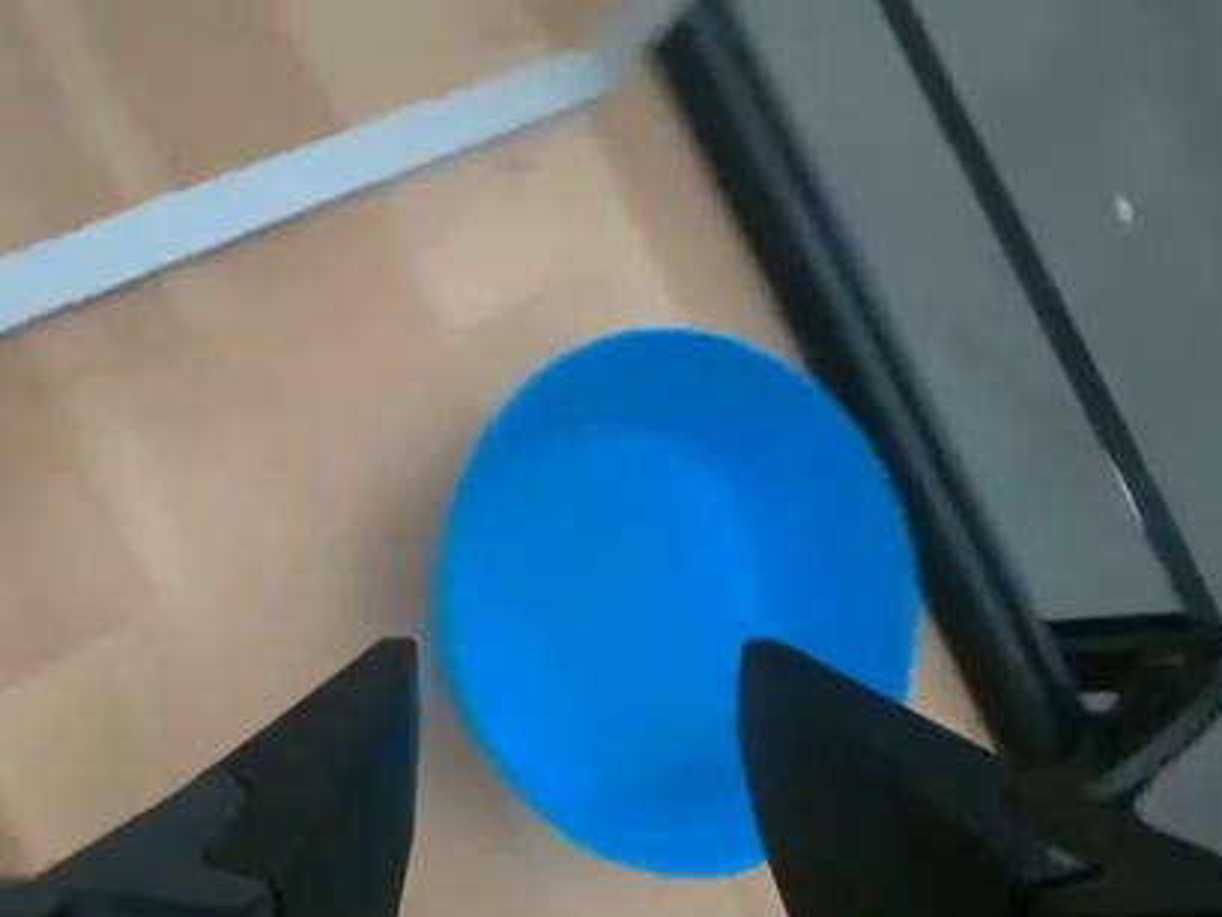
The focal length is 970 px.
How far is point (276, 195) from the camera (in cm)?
24.0
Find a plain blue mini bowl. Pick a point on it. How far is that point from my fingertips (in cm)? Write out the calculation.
Where the fingertips would meet: at (570, 705), depth ≈ 10.9 cm
Plain blue mini bowl: at (673, 527), depth ≈ 26.5 cm
Forward = object depth - fingertip depth = 26.5 - 10.9 = 15.6 cm
Right of the fingertips ≈ 4.3 cm
Down from the fingertips ≈ -2.2 cm
Straight-line distance = sqrt(forward^2 + right^2 + down^2) = sqrt(15.6^2 + 4.3^2 + (-2.2)^2) = 16.3 cm
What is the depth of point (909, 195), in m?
1.331
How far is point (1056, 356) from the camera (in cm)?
139.1
